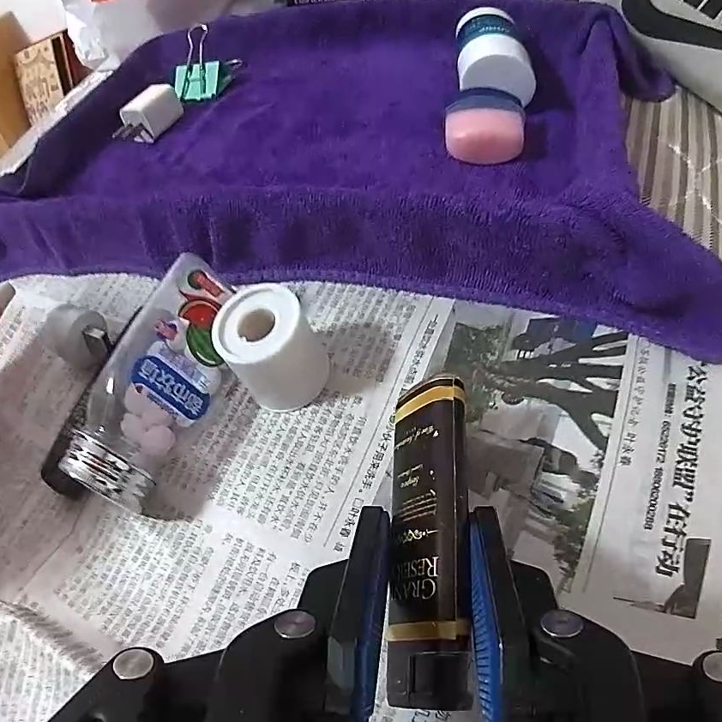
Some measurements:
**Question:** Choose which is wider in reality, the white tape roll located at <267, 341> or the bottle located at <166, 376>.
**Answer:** The bottle

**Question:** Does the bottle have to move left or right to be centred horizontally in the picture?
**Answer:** Right

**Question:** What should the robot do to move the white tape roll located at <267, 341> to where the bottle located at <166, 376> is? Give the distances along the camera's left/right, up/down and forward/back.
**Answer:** 1.3 in to the left, 0.4 in down, 0.0 in forward

